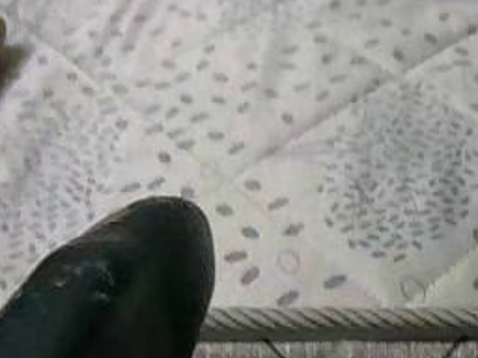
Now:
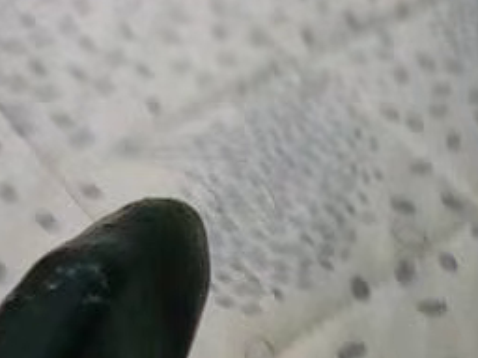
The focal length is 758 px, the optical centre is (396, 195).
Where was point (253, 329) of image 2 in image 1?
[403, 271]
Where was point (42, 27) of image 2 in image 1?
[179, 66]
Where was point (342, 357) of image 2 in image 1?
[477, 285]
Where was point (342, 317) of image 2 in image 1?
[471, 258]
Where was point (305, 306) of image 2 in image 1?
[440, 252]
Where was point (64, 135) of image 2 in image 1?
[219, 146]
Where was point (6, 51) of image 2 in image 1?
[158, 88]
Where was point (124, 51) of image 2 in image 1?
[251, 79]
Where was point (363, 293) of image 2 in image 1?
out of view
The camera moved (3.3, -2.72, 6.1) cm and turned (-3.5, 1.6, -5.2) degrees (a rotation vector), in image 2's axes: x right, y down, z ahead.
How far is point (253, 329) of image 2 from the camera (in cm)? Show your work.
In image 1: (403, 271)
Lens distortion: small
Corrected for the turn = (403, 271) rotated by (3.5, -1.6, 5.2) degrees = (377, 224)
Parallax in x = 377 − 253 = 124 px
Pixels from centre = 377 − 396 = -19 px
Depth = (focal length × move right − pixels from centre × move ahead) ÷ parallax = (758 × 3.3 − (-19) × 6.1) ÷ 124 = (2501.4 − (-115.9)) ÷ 124 = 2617.3 ÷ 124 = 21.1 cm
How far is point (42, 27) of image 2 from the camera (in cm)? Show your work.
In image 1: (179, 66)
Lens distortion: small
Corrected for the turn = (179, 66) rotated by (3.5, -1.6, 5.2) degrees = (168, -4)
Parallax in x = 168 − 42 = 126 px
Pixels from centre = 168 − 396 = -228 px
Depth = (focal length × move right − pixels from centre × move ahead) ÷ parallax = (758 × 3.3 − (-228) × 6.1) ÷ 126 = (2501.4 − (-1390.8)) ÷ 126 = 3892.2 ÷ 126 = 30.9 cm
